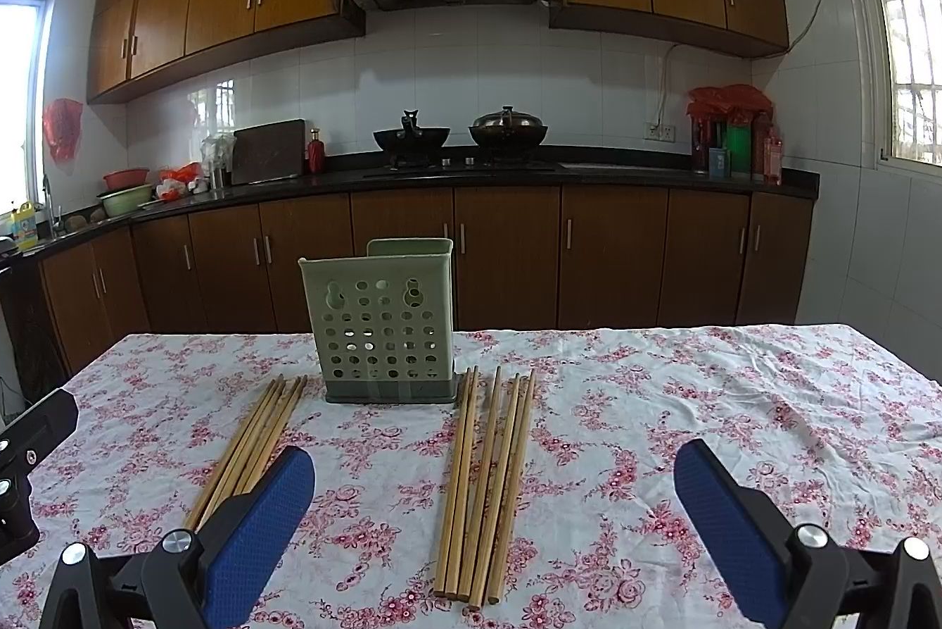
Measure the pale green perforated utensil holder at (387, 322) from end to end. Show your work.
True size ≈ 15.5 cm
Edge pixels: (375, 240), (383, 403)
Apparent size = √((383 − 375)² + (403 − 240)²) = 163 px
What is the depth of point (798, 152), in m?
1.541
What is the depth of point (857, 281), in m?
1.257
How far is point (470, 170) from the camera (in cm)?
152.1
